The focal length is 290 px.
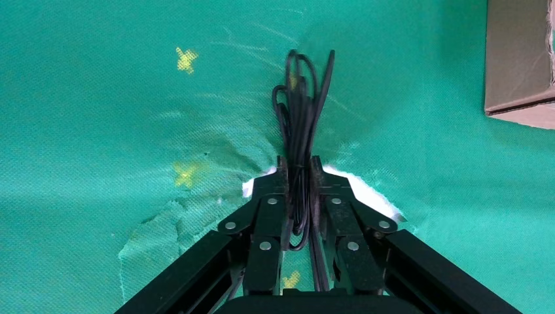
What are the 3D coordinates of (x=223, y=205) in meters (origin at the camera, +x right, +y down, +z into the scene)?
(-0.033, 0.027, 0.171)

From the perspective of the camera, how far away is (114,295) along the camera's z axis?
160mm

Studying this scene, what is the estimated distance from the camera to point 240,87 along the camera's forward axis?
0.181 meters

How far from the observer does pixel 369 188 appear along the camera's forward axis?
0.202 meters

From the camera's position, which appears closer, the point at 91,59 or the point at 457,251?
the point at 91,59

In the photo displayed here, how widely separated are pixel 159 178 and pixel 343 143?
0.122 m

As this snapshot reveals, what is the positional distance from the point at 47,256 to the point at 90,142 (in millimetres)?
66

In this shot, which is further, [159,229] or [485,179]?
[485,179]

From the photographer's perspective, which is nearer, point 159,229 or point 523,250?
point 159,229

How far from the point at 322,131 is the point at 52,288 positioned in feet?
0.599

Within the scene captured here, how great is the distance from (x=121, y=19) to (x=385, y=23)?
7.10 inches

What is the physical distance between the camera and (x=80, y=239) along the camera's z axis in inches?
6.29

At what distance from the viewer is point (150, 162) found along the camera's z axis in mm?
169

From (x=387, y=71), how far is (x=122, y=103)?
18.1 centimetres

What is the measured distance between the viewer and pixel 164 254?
0.540 ft

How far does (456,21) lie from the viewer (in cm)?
22.5

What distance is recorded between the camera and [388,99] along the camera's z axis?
0.689 feet

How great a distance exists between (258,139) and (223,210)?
49 millimetres

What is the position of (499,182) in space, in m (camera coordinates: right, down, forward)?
(0.175, 0.018, 0.225)

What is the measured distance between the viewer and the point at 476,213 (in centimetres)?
21.8

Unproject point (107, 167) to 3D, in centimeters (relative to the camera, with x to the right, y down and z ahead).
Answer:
(-10.1, 0.4, 16.7)
